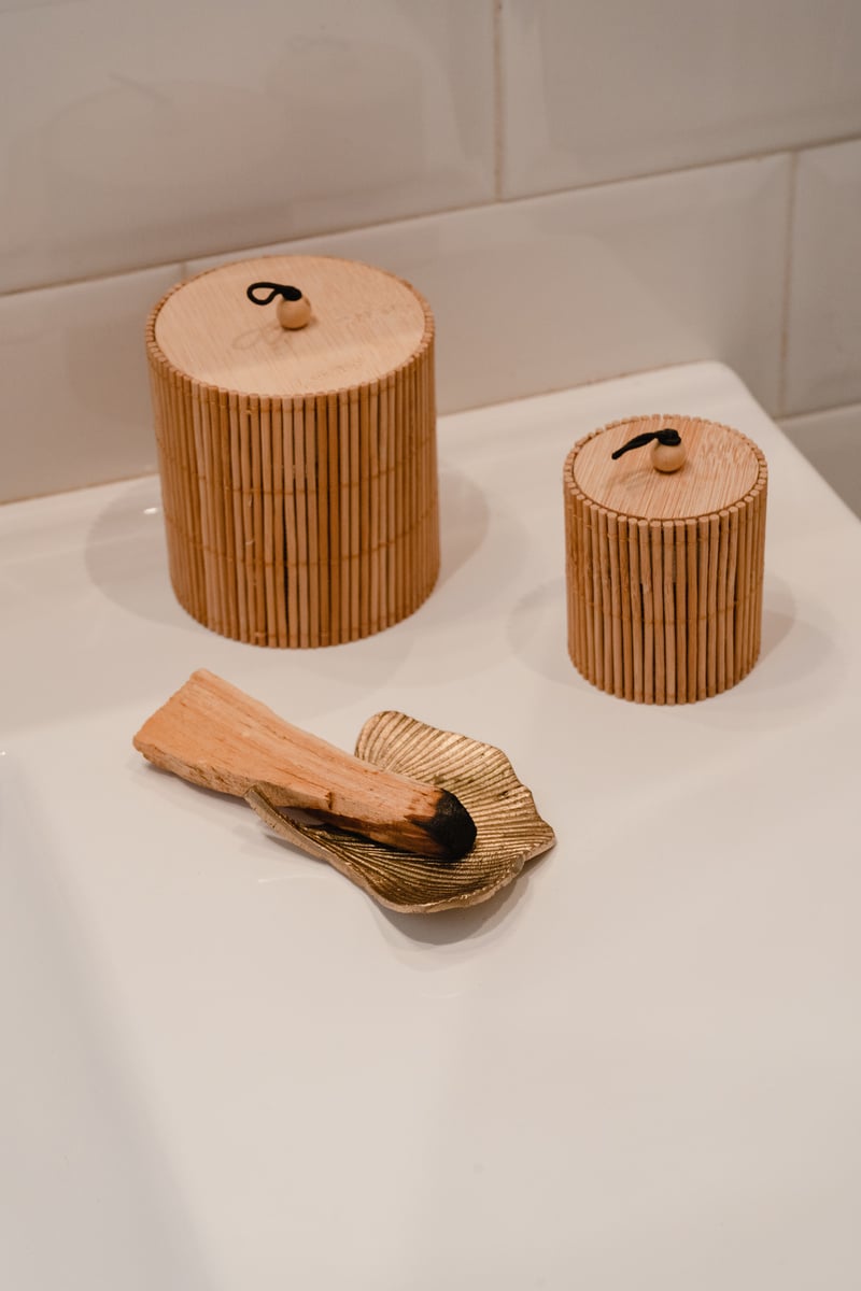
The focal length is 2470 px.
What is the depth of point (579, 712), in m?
0.82
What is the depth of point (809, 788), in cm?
79.0
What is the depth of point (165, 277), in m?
0.88
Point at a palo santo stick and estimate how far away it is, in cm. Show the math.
Position in the image: (298, 769)
Edge pixels: (154, 712), (474, 839)
Apparent size = √((474 - 154)² + (839 - 712)²) = 344 px
Physical size ≈ 10.9 cm
Distance from the camera = focal length × physical size / apparent size = 2470 × 10.9 / 344 = 78.3 cm
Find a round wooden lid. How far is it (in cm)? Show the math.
Position in the image: (284, 356)
Edge pixels: (155, 330), (432, 321)
Apparent size = √((432 - 155)² + (330 - 321)²) = 277 px
Physical size ≈ 9.2 cm
Distance from the camera = focal length × physical size / apparent size = 2470 × 9.2 / 277 = 82.0 cm
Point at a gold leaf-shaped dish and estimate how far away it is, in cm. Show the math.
Position in the image: (439, 769)
Edge pixels: (264, 819), (545, 821)
Apparent size = √((545 - 264)² + (821 - 819)²) = 281 px
Physical size ≈ 8.8 cm
Distance from the camera = focal length × physical size / apparent size = 2470 × 8.8 / 281 = 77.4 cm
